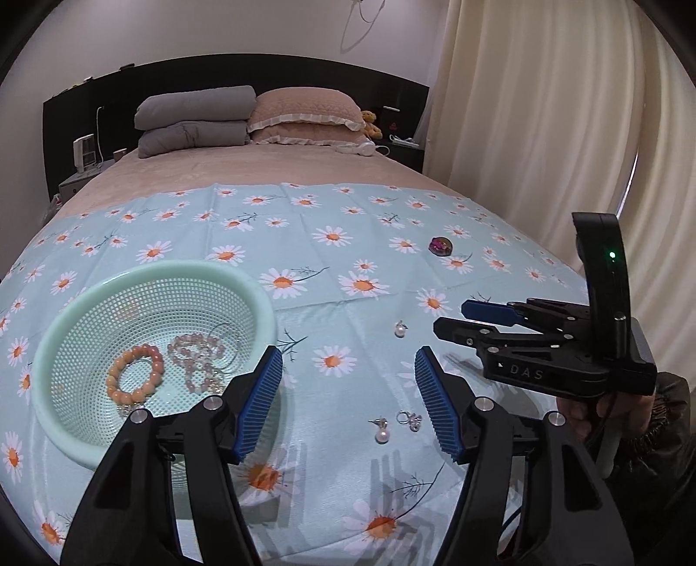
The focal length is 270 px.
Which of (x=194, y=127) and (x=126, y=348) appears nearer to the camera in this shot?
(x=126, y=348)

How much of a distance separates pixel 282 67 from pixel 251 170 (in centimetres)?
115.5

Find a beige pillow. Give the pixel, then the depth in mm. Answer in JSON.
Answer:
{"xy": [304, 113], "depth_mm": 1201}

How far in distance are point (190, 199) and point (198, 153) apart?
664mm

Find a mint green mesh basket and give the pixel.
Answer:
(57, 340)

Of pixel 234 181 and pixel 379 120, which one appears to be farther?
pixel 379 120

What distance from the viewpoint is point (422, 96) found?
1.72m

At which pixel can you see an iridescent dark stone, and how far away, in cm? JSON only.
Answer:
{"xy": [442, 245], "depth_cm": 46.0}

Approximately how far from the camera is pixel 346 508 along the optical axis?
142mm

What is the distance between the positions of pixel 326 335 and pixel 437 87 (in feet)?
6.04

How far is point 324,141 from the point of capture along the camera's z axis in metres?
1.33

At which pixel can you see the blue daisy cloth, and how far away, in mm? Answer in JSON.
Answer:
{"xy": [330, 270], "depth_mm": 367}

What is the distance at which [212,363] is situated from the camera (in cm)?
21.2

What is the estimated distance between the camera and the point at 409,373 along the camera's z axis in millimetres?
250

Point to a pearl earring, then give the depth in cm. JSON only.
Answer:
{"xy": [382, 433], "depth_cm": 19.5}

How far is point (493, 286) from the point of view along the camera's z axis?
40.8 cm

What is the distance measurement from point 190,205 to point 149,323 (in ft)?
1.14

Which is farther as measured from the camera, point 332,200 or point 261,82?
point 261,82

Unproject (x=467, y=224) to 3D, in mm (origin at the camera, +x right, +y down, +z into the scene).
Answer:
(300, -148, 612)

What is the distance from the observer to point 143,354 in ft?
0.65

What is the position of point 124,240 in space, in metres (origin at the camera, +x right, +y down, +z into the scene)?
(-0.388, -0.075, 0.342)

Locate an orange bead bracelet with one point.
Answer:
(134, 372)

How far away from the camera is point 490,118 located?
1.14 metres
